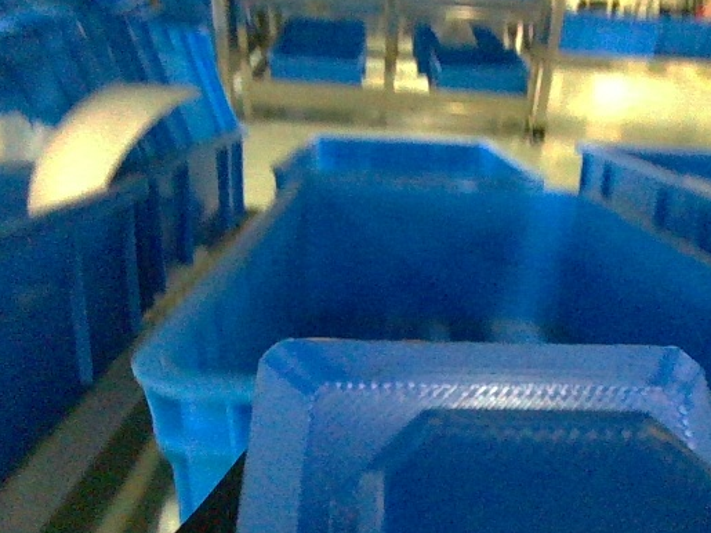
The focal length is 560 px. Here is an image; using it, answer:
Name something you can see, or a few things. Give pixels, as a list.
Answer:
- crate [496, 272]

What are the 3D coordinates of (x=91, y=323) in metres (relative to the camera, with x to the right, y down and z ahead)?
(-0.222, 0.049, 0.488)

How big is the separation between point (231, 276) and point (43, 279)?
183 millimetres

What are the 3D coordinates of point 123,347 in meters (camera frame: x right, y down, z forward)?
(-0.222, 0.079, 0.552)

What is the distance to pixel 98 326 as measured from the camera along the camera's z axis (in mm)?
504

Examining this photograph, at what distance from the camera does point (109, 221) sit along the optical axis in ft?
1.694

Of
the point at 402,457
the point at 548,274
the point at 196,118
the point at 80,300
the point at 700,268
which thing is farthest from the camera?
the point at 196,118

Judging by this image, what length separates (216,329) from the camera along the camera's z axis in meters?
0.295

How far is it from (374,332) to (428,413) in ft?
1.821

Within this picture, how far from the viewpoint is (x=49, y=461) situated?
0.407 meters

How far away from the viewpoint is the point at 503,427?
0.066 meters

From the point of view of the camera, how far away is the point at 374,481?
60 millimetres

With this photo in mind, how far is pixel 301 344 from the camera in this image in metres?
0.074

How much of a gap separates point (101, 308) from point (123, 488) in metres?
0.174

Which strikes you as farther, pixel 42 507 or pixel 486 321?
pixel 486 321

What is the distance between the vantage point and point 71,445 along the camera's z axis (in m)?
0.424

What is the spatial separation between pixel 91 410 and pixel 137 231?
0.635 feet

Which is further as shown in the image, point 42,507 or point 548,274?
point 548,274
